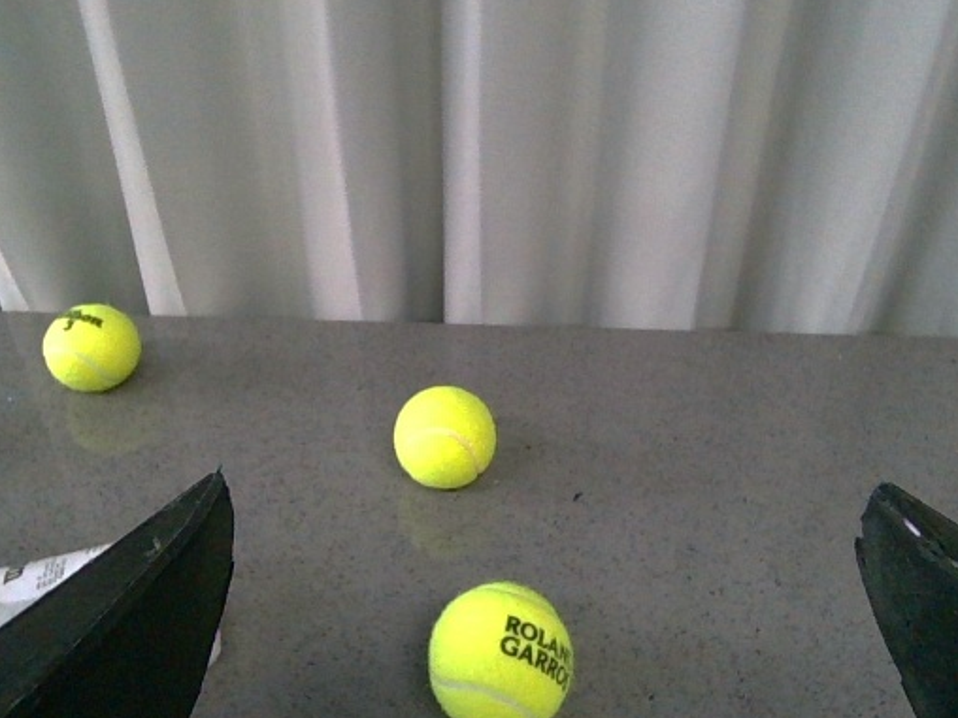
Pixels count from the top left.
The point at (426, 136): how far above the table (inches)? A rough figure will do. approx. 7 inches
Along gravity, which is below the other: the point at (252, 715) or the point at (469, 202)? the point at (252, 715)
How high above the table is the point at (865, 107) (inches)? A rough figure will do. approx. 8 inches
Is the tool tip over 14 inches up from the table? no
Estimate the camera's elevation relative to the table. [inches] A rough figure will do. approx. 13 inches
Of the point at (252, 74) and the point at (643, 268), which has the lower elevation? the point at (643, 268)
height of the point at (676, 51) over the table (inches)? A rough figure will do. approx. 10 inches
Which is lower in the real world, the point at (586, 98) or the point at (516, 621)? the point at (516, 621)
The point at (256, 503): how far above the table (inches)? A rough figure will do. approx. 0 inches
